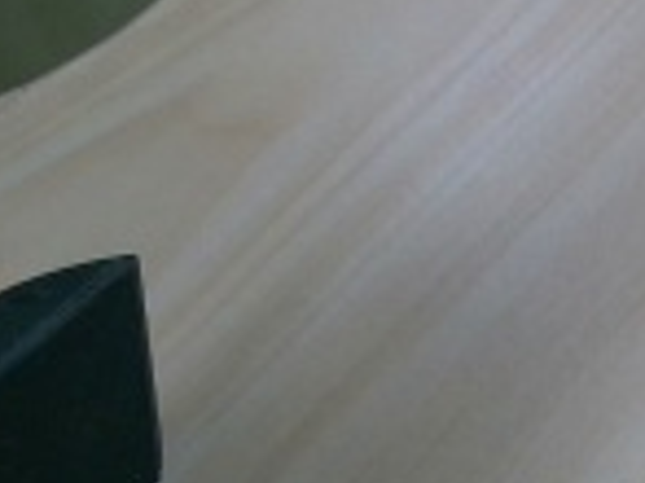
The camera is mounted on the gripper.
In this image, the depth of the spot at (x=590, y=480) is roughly 5.6 in.
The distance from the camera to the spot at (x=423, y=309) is 6.3 in.
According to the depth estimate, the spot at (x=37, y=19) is 7.3 in from the camera.
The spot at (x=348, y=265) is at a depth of 6.5 in.
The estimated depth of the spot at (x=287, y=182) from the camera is 6.9 in.
